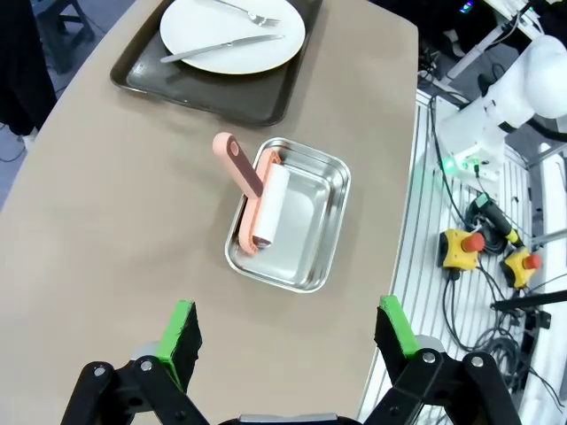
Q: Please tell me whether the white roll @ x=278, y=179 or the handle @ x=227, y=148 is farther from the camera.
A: The white roll is the farther one.
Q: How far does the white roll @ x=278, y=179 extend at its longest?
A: 10.4 cm or so.
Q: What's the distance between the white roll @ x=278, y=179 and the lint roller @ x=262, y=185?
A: Estimated: 3.1 cm.
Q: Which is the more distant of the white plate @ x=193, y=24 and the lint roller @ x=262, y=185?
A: The white plate is more distant.
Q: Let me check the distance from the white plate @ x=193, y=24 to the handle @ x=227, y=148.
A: Just about 35.7 cm.
